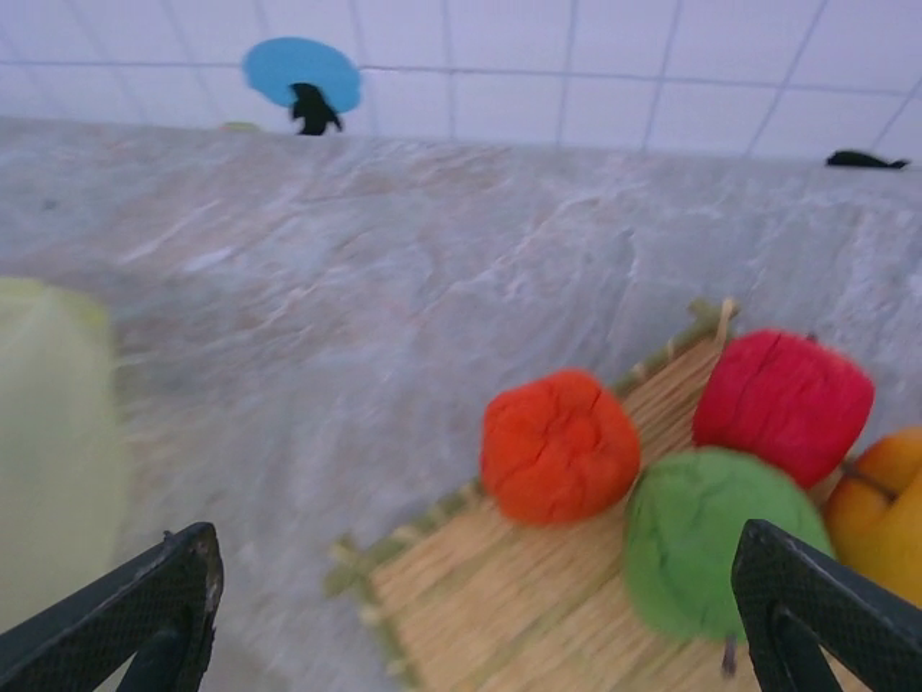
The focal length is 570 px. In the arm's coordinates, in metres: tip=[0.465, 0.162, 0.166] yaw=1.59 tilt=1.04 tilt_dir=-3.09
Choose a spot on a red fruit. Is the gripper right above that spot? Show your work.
Red fruit: at (781, 402)
Spot straight below the gripper: (505, 645)
Gap right in the image ~ 0.104 m
Gap up in the image ~ 0.072 m
Image right, in the arm's axes = (cos(yaw), sin(yaw)) = (cos(1.59), sin(1.59)) = (-0.019, 1.000)
Image up, in the arm's axes = (-sin(yaw), cos(yaw)) = (-1.000, -0.019)
Move = gap right * image right + gap up * image up = 0.104 * (-0.019, 1.000) + 0.072 * (-1.000, -0.019) = (-0.074, 0.103) m
New position = tip + move = (0.465, 0.162) + (-0.074, 0.103) = (0.391, 0.265) m
Distance to move = sqrt((-0.074)**2 + 0.103**2) = 0.127 m
Lined up (within 0.02 m)? 0.127 >= 0.02, so no
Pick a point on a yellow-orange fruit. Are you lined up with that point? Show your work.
Yellow-orange fruit: at (882, 505)
Spot straight below the gripper: (505, 645)
Gap right in the image ~ 0.128 m
Gap up in the image ~ 0.035 m
Image right, in the arm's axes = (cos(yaw), sin(yaw)) = (cos(1.59), sin(1.59)) = (-0.019, 1.000)
Image up, in the arm's axes = (-sin(yaw), cos(yaw)) = (-1.000, -0.019)
Move = gap right * image right + gap up * image up = 0.128 * (-0.019, 1.000) + 0.035 * (-1.000, -0.019) = (-0.037, 0.127) m
New position = tip + move = (0.465, 0.162) + (-0.037, 0.127) = (0.428, 0.289) m
Distance to move = sqrt((-0.037)**2 + 0.127**2) = 0.132 m
Lined up (within 0.02 m)? 0.132 >= 0.02, so no
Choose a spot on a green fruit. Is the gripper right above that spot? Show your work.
Green fruit: at (709, 541)
Spot straight below the gripper: (505, 645)
Gap right in the image ~ 0.066 m
Gap up in the image ~ 0.022 m
Image right, in the arm's axes = (cos(yaw), sin(yaw)) = (cos(1.59), sin(1.59)) = (-0.019, 1.000)
Image up, in the arm's axes = (-sin(yaw), cos(yaw)) = (-1.000, -0.019)
Move = gap right * image right + gap up * image up = 0.066 * (-0.019, 1.000) + 0.022 * (-1.000, -0.019) = (-0.023, 0.066) m
New position = tip + move = (0.465, 0.162) + (-0.023, 0.066) = (0.442, 0.228) m
Distance to move = sqrt((-0.023)**2 + 0.066**2) = 0.070 m
Lined up (within 0.02 m)? 0.070 >= 0.02, so no
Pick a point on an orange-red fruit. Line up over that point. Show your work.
Orange-red fruit: at (558, 446)
Spot straight below the gripper: (505, 645)
Gap right in the image ~ 0.023 m
Gap up in the image ~ 0.060 m
Image right, in the arm's axes = (cos(yaw), sin(yaw)) = (cos(1.59), sin(1.59)) = (-0.019, 1.000)
Image up, in the arm's axes = (-sin(yaw), cos(yaw)) = (-1.000, -0.019)
Move = gap right * image right + gap up * image up = 0.023 * (-0.019, 1.000) + 0.060 * (-1.000, -0.019) = (-0.060, 0.022) m
New position = tip + move = (0.465, 0.162) + (-0.060, 0.022) = (0.405, 0.184) m
Distance to move = sqrt((-0.060)**2 + 0.022**2) = 0.064 m
Lined up before the move (within 0.02 m)? 0.064 >= 0.02, so no
